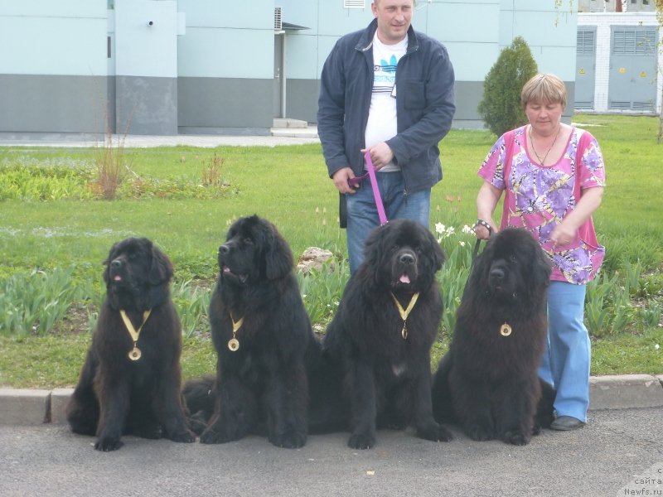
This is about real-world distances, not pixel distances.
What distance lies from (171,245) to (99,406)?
15.1ft

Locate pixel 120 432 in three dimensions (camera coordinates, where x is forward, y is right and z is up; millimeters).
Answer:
(5512, -1253, -1096)

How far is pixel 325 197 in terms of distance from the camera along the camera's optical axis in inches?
575

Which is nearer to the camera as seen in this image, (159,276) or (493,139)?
(159,276)

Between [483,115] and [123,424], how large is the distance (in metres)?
23.6

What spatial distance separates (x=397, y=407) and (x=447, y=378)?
0.46 m

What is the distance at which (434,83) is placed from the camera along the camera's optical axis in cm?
608

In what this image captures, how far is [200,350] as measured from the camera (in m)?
7.05

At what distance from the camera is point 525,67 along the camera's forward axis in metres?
26.0

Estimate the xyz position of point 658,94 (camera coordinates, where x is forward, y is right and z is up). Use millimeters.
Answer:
(48281, 17016, 8044)

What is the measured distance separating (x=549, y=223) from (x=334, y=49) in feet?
6.07

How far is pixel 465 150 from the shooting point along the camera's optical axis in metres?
24.1

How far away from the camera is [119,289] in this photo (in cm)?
538

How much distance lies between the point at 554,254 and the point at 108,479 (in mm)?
3027

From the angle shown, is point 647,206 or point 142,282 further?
point 647,206

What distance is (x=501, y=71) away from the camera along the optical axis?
2638cm

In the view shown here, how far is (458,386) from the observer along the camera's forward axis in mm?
5781

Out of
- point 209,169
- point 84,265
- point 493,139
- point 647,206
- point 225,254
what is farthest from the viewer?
point 493,139

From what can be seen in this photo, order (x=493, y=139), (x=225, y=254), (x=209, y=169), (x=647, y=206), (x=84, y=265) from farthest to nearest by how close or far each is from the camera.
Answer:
(x=493, y=139), (x=209, y=169), (x=647, y=206), (x=84, y=265), (x=225, y=254)

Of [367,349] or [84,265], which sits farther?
[84,265]

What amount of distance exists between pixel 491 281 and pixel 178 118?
85.3 ft

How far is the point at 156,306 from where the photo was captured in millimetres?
5496

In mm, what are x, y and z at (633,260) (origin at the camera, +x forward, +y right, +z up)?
(9500, 3094, -123)
